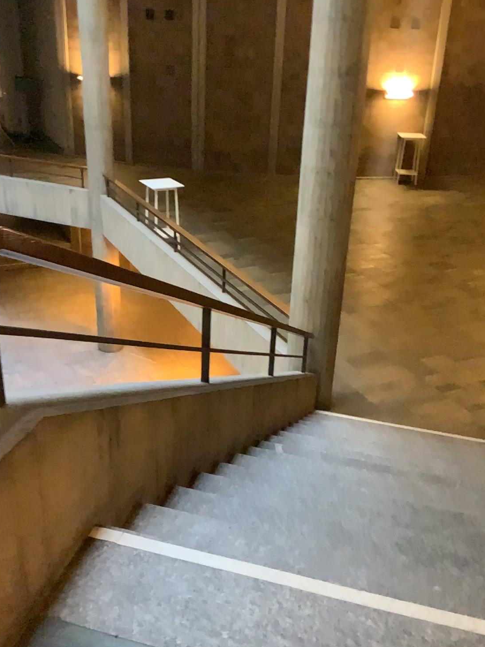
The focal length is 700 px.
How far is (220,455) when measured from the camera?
11.3ft

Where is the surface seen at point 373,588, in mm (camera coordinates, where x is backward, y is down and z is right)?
(-1931, 732, 360)

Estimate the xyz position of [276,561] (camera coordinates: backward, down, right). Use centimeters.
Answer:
(-209, 71, 10)

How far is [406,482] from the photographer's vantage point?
143 inches

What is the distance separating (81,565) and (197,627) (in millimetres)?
396

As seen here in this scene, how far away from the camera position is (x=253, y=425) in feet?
13.3

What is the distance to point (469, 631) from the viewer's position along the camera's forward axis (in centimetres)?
174

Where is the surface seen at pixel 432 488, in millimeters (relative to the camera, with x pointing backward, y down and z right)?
(-3520, 829, 952)

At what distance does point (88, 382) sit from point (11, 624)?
0.78m

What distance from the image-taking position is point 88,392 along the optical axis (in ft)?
6.72

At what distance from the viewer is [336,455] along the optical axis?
13.6 feet

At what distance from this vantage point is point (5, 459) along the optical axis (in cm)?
153

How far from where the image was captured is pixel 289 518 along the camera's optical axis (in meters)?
2.61

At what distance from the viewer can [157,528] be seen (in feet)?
7.58
